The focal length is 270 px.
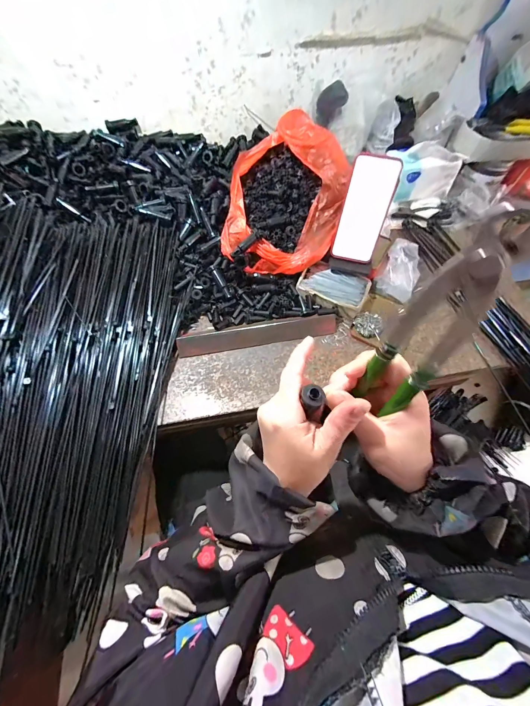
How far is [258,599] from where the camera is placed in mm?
206

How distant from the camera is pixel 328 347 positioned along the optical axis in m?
0.501

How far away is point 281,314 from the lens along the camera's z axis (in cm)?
52.6

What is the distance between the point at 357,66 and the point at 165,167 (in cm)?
48.6

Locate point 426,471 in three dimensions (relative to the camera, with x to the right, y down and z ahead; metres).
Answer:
(0.128, 0.094, 0.218)

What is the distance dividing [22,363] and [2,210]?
260 mm

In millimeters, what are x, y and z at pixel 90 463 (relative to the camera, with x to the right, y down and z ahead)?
(-238, 151, 374)

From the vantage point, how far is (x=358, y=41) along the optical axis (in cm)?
57.8

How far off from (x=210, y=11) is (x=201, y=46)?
51 mm

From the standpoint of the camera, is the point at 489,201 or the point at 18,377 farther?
the point at 489,201

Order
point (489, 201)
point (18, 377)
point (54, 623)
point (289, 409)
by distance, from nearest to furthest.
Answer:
point (289, 409)
point (54, 623)
point (18, 377)
point (489, 201)

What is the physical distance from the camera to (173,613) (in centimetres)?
22.7

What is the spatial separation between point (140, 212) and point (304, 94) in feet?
1.559

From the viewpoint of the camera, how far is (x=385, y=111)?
0.607 m

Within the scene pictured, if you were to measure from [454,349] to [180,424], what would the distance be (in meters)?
0.513

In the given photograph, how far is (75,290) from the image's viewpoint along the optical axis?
1.455ft

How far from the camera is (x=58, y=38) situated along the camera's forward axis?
492 mm

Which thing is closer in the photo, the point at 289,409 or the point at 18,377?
the point at 289,409

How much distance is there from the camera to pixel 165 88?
0.578 metres

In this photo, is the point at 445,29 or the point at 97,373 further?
the point at 445,29

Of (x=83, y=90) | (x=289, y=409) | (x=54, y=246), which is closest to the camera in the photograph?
(x=289, y=409)

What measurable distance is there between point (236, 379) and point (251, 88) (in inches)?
25.45

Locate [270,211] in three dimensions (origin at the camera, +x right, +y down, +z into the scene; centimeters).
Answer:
(1.1, -27.6, 53.4)
